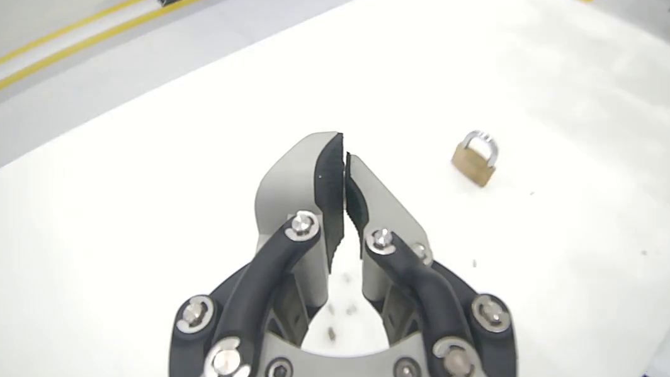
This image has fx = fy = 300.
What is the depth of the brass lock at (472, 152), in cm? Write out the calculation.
Physical span: about 4.3 cm
Edge pixels: (459, 143), (495, 168)
Span in the image = sqrt((495 - 459)^2 + (168 - 143)^2) = 44 px
Depth = focal length * physical span / span in the image = 300 * 4.3 / 44 = 29.3 cm
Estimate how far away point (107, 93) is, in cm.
133.6
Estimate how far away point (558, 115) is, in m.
0.379
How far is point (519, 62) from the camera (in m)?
0.439
